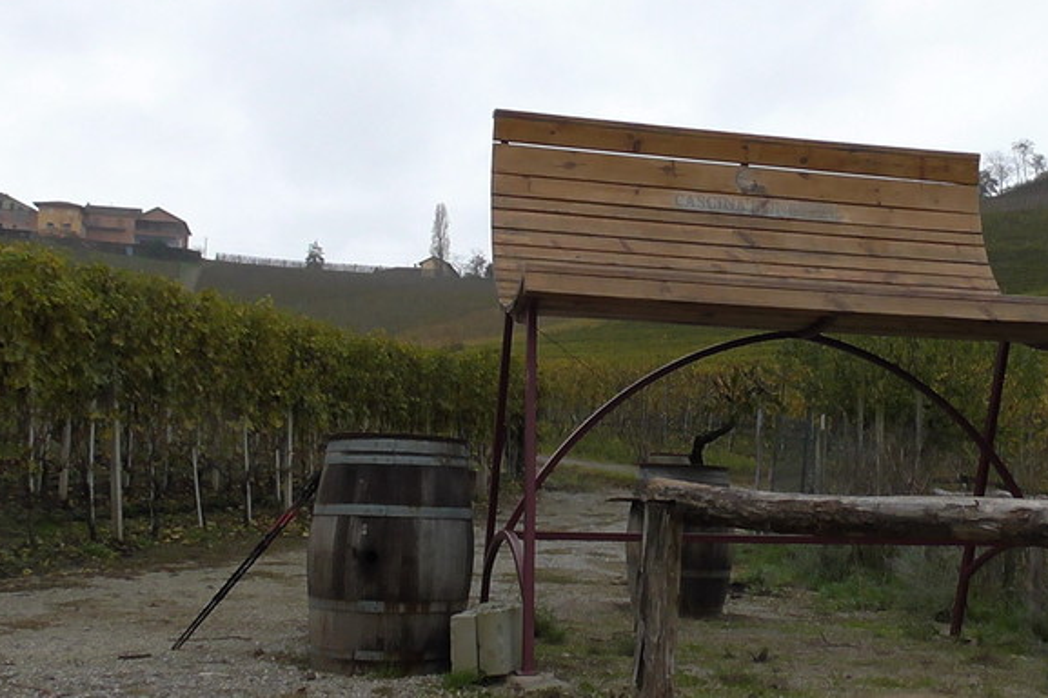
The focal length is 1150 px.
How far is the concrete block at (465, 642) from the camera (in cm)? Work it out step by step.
Opposite edges: (464, 610), (466, 674)
Actual size ≈ 27.3 cm
Apparent size = √((466 − 464)² + (674 − 610)²) = 64 px
Distance from the camera = focal length × actual size ÷ apparent size = 1150 × 27.3 ÷ 64 = 490.5 cm
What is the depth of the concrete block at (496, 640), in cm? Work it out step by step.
Opposite edges: (498, 603), (500, 676)
Actual size ≈ 30.7 cm
Apparent size = √((500 − 498)² + (676 − 603)²) = 73 px
Distance from the camera = focal length × actual size ÷ apparent size = 1150 × 30.7 ÷ 73 = 483.6 cm
